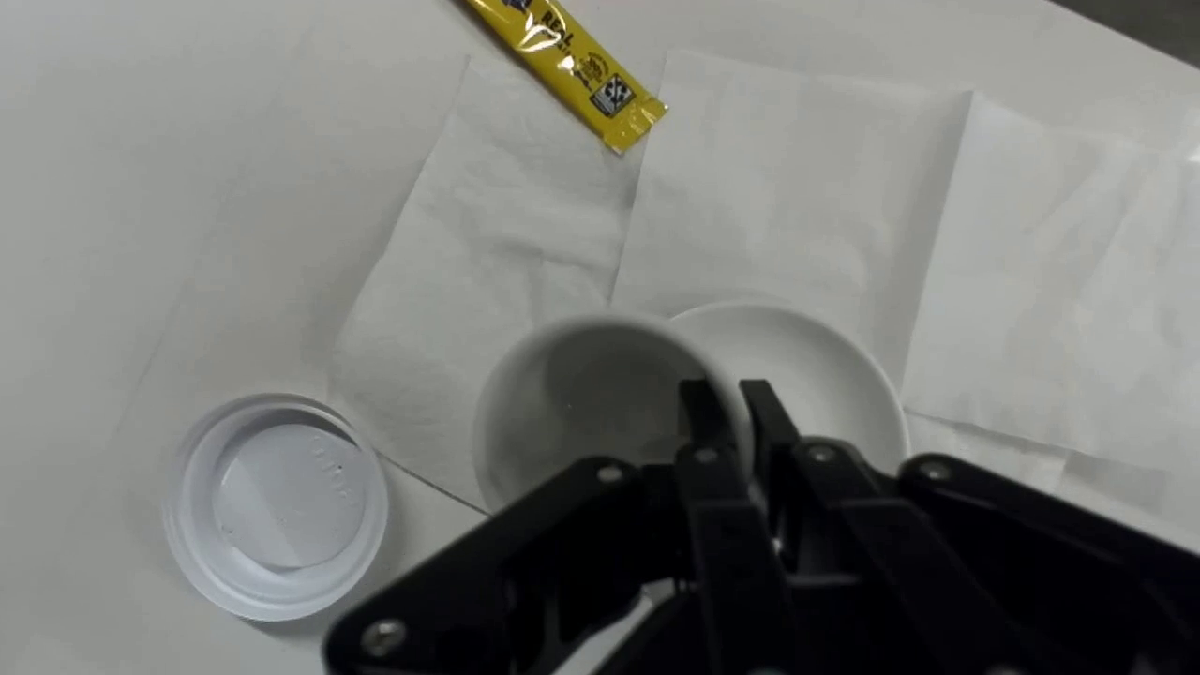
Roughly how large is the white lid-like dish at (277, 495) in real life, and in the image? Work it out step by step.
Real span: about 9.3 cm
Edges: (240, 615), (313, 402)
Span in the image = sqrt((313 - 240)^2 + (615 - 402)^2) = 225 px
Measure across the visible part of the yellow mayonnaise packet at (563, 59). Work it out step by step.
Real span: about 2.6 cm
Edges: (543, 81), (588, 35)
Span in the image = sqrt((588 - 543)^2 + (81 - 35)^2) = 64 px
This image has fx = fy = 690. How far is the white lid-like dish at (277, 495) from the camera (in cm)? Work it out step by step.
Depth = focal length * real span / span in the image = 690 * 9.3 / 225 = 28.5 cm
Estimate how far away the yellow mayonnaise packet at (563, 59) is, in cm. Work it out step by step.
Depth = focal length * real span / span in the image = 690 * 2.6 / 64 = 28.0 cm
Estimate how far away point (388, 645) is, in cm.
8.3
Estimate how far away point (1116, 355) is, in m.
0.27
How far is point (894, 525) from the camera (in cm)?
9.9
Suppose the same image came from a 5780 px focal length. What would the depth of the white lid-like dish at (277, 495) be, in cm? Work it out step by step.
Depth = focal length * real span / span in the image = 5780 * 9.3 / 225 = 238.9 cm
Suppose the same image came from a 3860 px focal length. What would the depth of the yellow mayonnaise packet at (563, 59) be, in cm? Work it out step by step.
Depth = focal length * real span / span in the image = 3860 * 2.6 / 64 = 156.8 cm
